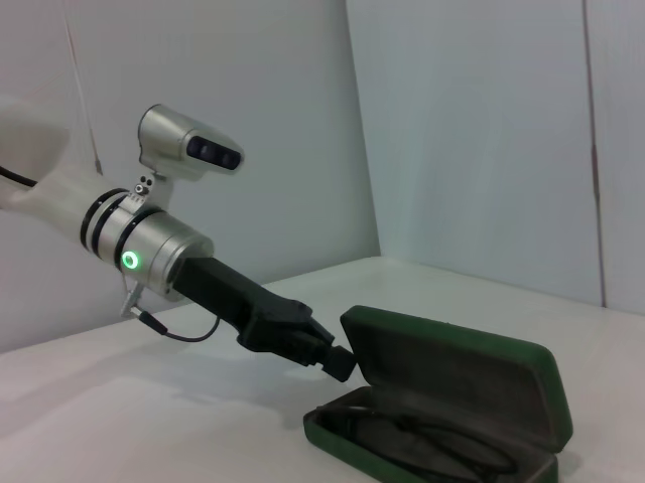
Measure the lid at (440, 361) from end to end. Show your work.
Actual size ~ 15.4 cm
Edges: (343, 327), (568, 406)
Size in the image = sqrt((568 - 343)**2 + (406 - 327)**2) = 238 px
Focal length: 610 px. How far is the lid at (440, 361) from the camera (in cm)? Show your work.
Distance from the camera = focal length * actual size / size in the image = 610 * 15.4 / 238 = 39.5 cm
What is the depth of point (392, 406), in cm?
41.6
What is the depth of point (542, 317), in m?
0.56
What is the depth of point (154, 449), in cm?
44.5
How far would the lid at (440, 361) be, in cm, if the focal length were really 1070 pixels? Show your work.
Distance from the camera = focal length * actual size / size in the image = 1070 * 15.4 / 238 = 69.2 cm
